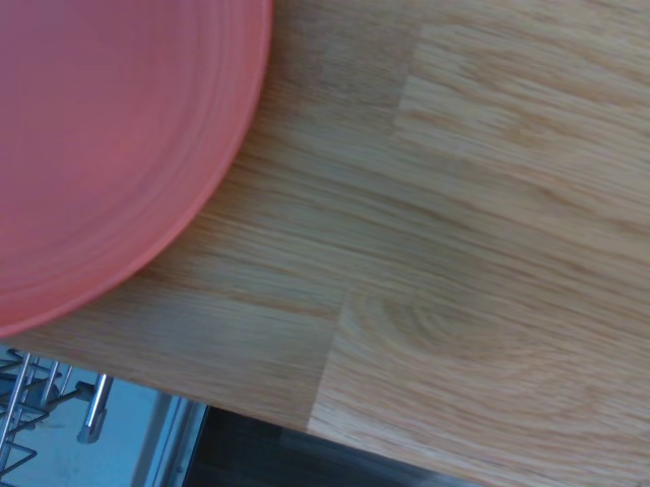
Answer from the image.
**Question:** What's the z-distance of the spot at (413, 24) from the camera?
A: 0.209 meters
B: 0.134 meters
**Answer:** A

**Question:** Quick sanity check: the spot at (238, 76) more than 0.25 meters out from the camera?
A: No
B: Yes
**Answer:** A

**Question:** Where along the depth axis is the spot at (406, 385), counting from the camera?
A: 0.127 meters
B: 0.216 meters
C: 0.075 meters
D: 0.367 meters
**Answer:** B

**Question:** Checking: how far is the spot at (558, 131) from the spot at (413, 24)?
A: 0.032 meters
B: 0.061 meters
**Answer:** B

